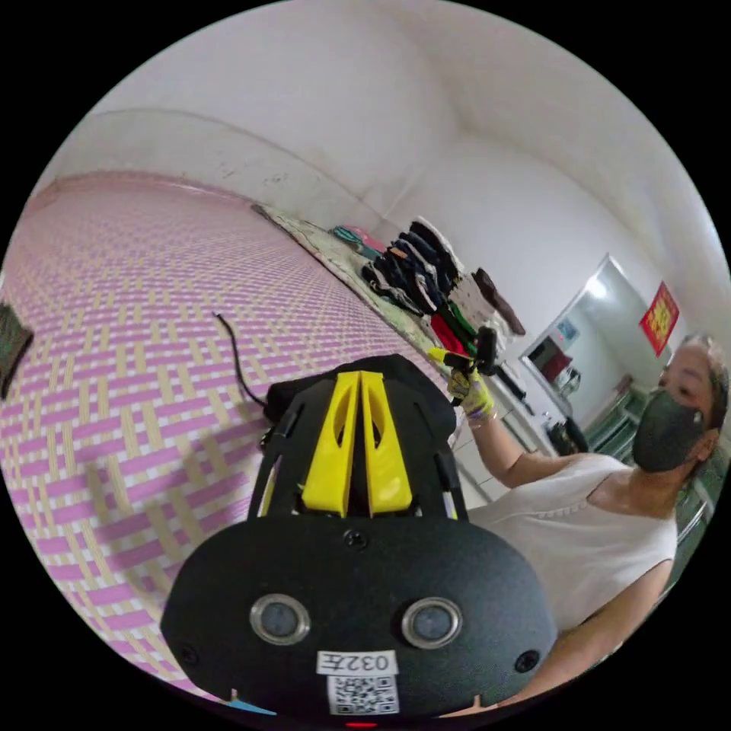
Could you estimate how far pixel column 301, row 416 is from the camera?
(A) 201 mm
(B) 300 mm
(C) 91 mm
(D) 135 mm
Answer:
C
How far away does pixel column 515, row 425 sit from the point where this was shot?
(A) 1347 mm
(B) 633 mm
(C) 2865 mm
(D) 6094 mm
Answer:
A
Which one is deeper in the image, pixel column 288, row 553 or pixel column 304, row 500?
(A) pixel column 288, row 553
(B) pixel column 304, row 500
Answer:
B
Taking 200 mm as the threshold, is pixel column 208, row 303 beyond it from the camera?
(A) No
(B) Yes
Answer:
B
Find the depth of pixel column 400, row 410.
(A) 96 mm
(B) 183 mm
Answer:
A
